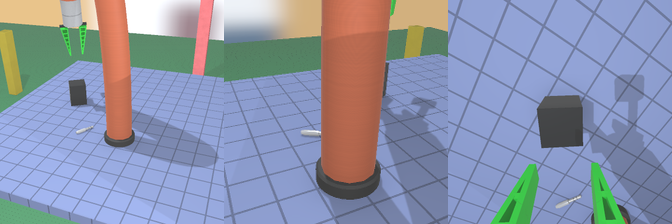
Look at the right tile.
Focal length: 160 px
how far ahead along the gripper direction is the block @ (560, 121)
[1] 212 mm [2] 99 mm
2

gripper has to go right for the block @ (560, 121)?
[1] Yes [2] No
2

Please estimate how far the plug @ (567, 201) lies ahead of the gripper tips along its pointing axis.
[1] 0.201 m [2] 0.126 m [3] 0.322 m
2

